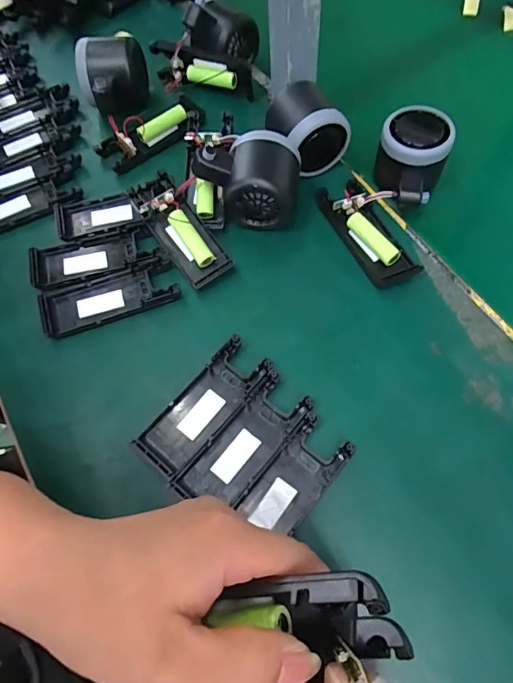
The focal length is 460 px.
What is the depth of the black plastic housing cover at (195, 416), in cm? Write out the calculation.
Endpoints: (158, 471), (269, 360)
Actual size ≈ 10.7 cm
Size in pixels = √((269 − 158)² + (471 − 360)²) = 157 px
Depth = focal length × actual size / size in pixels = 460 × 10.7 / 157 = 31.4 cm
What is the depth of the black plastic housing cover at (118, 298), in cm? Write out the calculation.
Endpoints: (41, 322), (177, 285)
Actual size ≈ 10.9 cm
Size in pixels = √((177 − 41)² + (322 − 285)²) = 141 px
Depth = focal length × actual size / size in pixels = 460 × 10.9 / 141 = 35.6 cm
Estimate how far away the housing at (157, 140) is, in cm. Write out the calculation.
Endpoints: (104, 158), (195, 103)
Actual size ≈ 9.9 cm
Size in pixels = √((195 − 104)² + (158 − 103)²) = 106 px
Depth = focal length × actual size / size in pixels = 460 × 9.9 / 106 = 43.0 cm
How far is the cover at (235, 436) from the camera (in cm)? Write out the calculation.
Endpoints: (277, 374), (185, 498)
Actual size ≈ 10.1 cm
Size in pixels = √((277 − 185)² + (498 − 374)²) = 154 px
Depth = focal length × actual size / size in pixels = 460 × 10.1 / 154 = 30.2 cm
